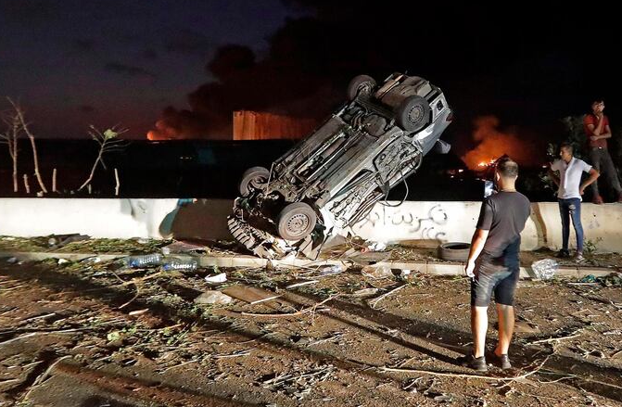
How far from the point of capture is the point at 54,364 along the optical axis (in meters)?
4.31

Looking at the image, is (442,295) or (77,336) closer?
(77,336)

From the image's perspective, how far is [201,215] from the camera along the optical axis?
32.1 ft

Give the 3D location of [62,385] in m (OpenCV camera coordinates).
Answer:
(-2.00, 1.46, 3.97)

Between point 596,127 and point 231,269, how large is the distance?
683cm

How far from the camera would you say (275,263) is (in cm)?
803

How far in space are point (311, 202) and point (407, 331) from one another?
2.95 meters

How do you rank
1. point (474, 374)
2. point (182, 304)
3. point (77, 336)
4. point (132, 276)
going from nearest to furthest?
point (474, 374) < point (77, 336) < point (182, 304) < point (132, 276)

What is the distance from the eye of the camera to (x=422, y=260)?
817 cm

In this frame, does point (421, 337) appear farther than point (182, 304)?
No

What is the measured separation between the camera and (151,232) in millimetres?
9821

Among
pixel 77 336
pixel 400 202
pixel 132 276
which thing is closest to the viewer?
pixel 77 336

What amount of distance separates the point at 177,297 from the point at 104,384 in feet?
7.74

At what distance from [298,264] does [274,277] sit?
73cm

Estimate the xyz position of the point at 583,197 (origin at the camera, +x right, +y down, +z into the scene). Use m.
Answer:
(6.95, -0.16, 12.88)

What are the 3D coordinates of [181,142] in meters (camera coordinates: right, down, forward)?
(-8.38, -3.94, 32.04)

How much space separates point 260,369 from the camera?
4267 millimetres

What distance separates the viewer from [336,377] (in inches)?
162

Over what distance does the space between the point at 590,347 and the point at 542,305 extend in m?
1.29

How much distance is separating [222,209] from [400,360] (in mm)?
5950

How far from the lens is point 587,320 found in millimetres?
5602

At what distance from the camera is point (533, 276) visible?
24.4ft

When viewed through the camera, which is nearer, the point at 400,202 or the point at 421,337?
the point at 421,337
